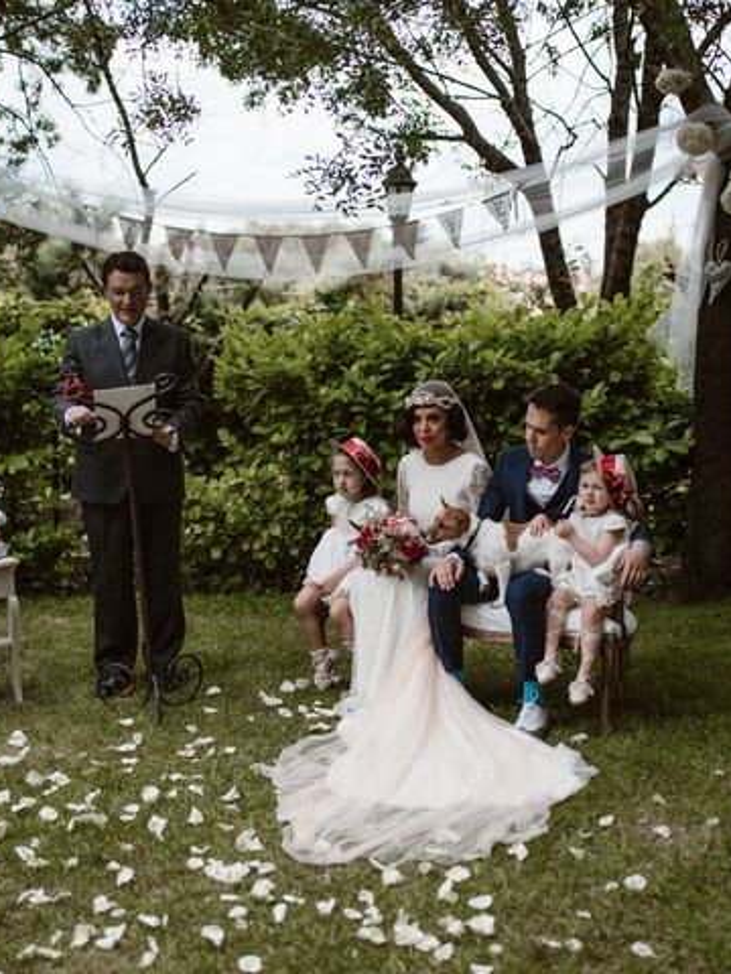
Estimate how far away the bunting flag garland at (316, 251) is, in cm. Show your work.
Edges: (315, 233), (315, 273)
True size ≈ 19.1 cm
Size in the image = 273 − 233 = 40 px
Focal length ≈ 1140 px
Depth = focal length × true size ÷ size in the image = 1140 × 19.1 ÷ 40 = 544.4 cm
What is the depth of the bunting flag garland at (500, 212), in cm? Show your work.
Edges: (502, 190), (502, 230)
True size ≈ 19.0 cm
Size in the image = 230 − 190 = 40 px
Depth = focal length × true size ÷ size in the image = 1140 × 19.0 ÷ 40 = 541.5 cm
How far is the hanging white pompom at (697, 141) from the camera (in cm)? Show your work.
Edges: (675, 139), (714, 139)
True size ≈ 18.5 cm
Size in the image = 714 − 675 = 39 px
Depth = focal length × true size ÷ size in the image = 1140 × 18.5 ÷ 39 = 540.8 cm
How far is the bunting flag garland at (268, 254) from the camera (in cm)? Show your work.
Edges: (268, 234), (269, 273)
True size ≈ 19.2 cm
Size in the image = √((269 − 268)² + (273 − 234)²) = 39 px
Depth = focal length × true size ÷ size in the image = 1140 × 19.2 ÷ 39 = 561.2 cm
